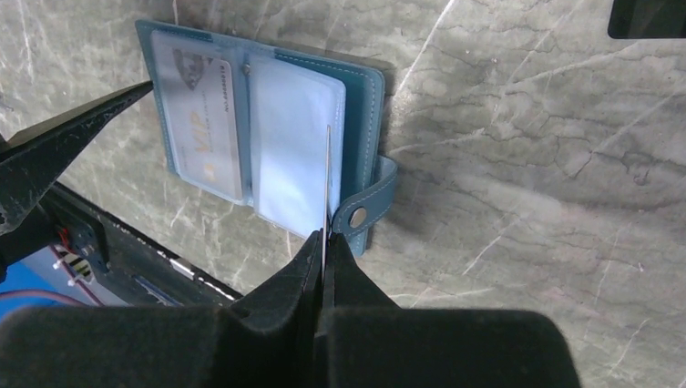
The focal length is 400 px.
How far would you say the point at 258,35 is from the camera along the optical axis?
0.642 feet

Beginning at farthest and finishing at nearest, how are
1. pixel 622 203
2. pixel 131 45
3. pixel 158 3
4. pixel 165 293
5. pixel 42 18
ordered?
1. pixel 165 293
2. pixel 42 18
3. pixel 131 45
4. pixel 158 3
5. pixel 622 203

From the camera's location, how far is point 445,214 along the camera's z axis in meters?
0.187

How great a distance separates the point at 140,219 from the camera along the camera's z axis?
35.6cm

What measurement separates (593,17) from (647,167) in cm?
5.5

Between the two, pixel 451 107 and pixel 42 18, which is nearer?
pixel 451 107

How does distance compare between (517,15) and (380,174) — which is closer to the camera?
(517,15)

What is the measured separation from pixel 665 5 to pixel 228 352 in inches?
5.81

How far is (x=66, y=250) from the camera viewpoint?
0.484 m

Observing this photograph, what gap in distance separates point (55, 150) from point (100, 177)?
206mm

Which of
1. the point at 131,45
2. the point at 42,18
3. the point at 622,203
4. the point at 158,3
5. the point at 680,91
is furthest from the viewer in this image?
the point at 42,18

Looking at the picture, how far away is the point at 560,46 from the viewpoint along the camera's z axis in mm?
133

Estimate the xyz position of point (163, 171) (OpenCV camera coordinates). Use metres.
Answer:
(-0.136, -0.017, 0.298)

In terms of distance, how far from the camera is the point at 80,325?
0.032 m

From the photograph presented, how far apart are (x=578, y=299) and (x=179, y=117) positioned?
232mm

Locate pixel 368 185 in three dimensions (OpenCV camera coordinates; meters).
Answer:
(0.013, -0.004, 0.195)

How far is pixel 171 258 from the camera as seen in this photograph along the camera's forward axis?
0.359 meters

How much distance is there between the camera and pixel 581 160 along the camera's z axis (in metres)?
0.146

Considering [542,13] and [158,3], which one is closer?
[542,13]

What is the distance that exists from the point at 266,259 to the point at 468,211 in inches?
6.10

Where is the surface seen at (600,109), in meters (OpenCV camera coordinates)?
(0.089, -0.029, 0.135)

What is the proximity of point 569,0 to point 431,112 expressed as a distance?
0.203 ft

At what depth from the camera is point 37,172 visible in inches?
6.54
